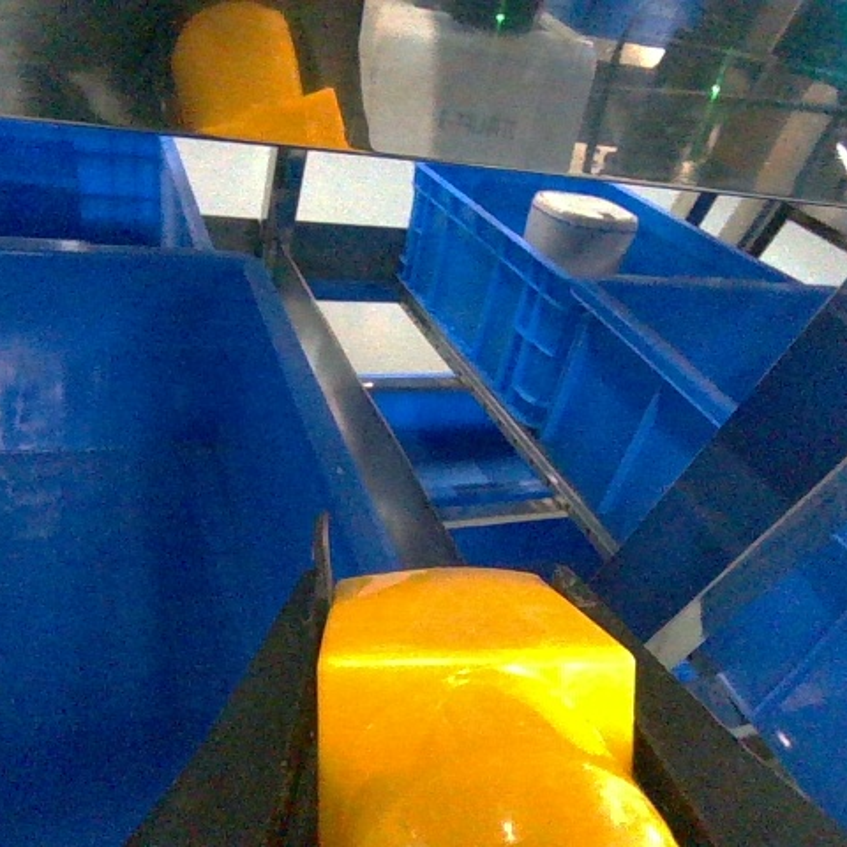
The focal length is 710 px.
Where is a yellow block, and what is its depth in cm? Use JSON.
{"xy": [472, 708], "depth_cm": 6.9}
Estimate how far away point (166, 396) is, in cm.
55.3
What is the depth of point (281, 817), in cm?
6.3
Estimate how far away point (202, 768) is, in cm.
6.4
